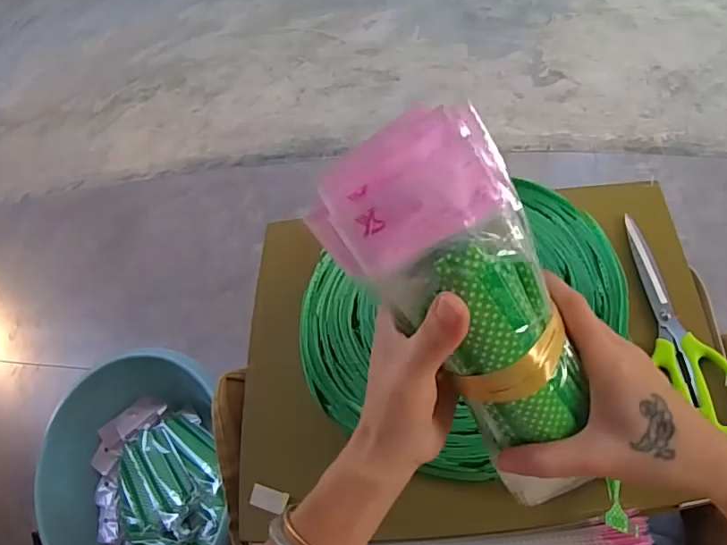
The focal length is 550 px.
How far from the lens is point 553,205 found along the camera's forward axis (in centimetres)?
48.8

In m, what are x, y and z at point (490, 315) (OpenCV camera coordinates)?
(0.056, 0.019, 0.237)

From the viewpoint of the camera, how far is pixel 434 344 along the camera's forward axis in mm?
236

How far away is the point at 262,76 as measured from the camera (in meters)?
1.744

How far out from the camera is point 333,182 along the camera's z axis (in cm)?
24.4

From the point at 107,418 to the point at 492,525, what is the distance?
59.9cm

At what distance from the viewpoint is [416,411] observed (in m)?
0.260

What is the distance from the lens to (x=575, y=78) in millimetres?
1445

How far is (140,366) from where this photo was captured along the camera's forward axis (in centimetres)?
75.0

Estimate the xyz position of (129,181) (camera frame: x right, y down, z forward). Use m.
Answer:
(-0.730, -0.276, 1.564)

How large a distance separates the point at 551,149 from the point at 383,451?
116.8 cm

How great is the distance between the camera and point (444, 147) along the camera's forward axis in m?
0.226

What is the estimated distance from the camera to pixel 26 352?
1.294 metres

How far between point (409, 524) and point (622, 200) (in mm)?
390

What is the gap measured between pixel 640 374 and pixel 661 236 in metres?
0.314

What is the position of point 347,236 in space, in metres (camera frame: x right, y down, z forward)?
(-0.007, -0.015, 0.232)

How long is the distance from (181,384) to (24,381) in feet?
2.731
